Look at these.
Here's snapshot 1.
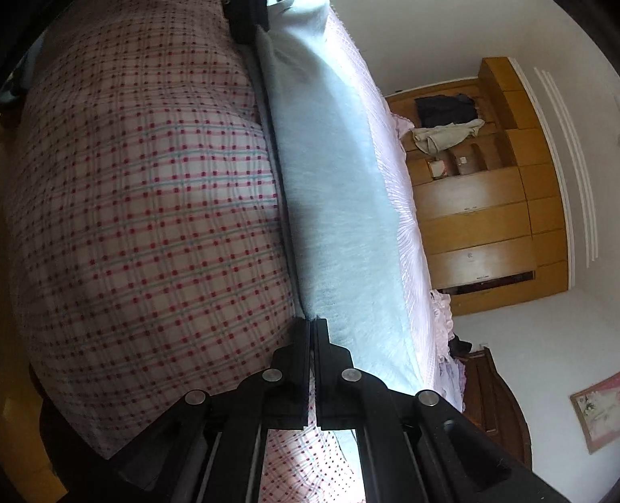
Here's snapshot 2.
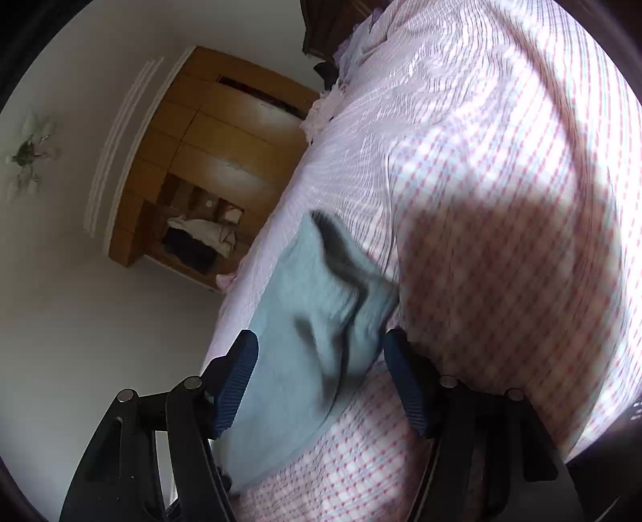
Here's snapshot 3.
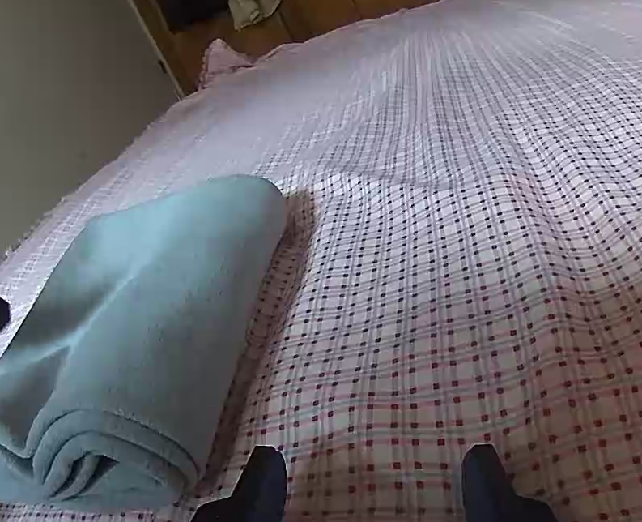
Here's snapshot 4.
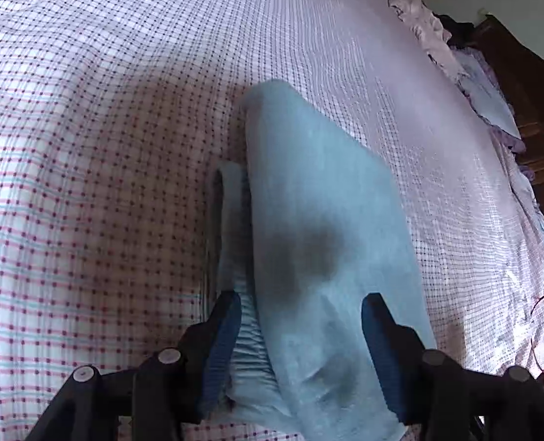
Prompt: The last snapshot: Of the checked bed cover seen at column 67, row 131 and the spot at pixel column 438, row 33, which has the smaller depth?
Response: checked bed cover seen at column 67, row 131

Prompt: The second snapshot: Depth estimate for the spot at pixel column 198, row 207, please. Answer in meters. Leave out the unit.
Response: 3.23

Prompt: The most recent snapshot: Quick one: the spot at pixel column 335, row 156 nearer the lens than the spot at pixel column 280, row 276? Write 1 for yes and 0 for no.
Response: 0

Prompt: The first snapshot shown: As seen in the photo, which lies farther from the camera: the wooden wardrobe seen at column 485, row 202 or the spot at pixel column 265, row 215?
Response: wooden wardrobe seen at column 485, row 202

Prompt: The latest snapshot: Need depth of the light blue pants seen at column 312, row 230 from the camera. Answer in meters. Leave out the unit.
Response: 0.16

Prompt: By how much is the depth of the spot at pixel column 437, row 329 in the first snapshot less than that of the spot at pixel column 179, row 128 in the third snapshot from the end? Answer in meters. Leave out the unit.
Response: 1.10

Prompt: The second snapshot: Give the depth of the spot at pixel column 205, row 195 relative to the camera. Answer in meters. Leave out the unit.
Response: 3.15

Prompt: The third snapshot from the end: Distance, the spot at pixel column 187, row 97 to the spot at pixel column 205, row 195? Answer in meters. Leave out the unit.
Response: 1.45

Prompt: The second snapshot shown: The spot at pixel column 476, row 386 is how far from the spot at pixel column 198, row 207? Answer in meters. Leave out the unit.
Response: 3.78

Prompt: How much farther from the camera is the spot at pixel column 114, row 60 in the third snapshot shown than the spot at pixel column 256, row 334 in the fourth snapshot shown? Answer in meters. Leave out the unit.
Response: 2.81

